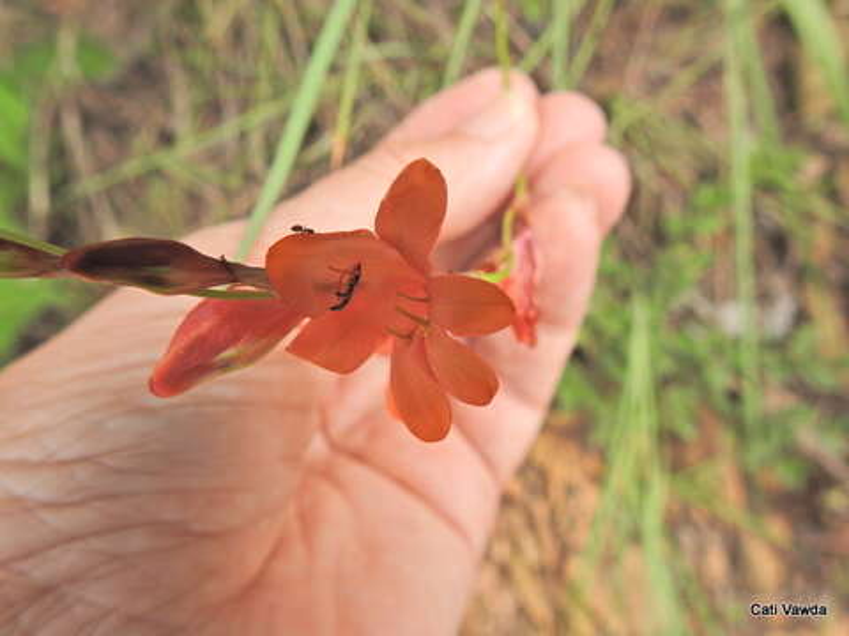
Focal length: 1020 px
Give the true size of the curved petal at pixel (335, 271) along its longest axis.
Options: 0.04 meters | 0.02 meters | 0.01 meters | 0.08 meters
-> 0.02 meters
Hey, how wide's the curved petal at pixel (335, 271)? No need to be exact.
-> 0.01 meters
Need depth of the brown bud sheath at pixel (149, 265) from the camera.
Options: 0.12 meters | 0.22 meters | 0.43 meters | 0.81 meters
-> 0.12 meters
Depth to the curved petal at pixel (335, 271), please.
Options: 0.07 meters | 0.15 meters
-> 0.15 meters
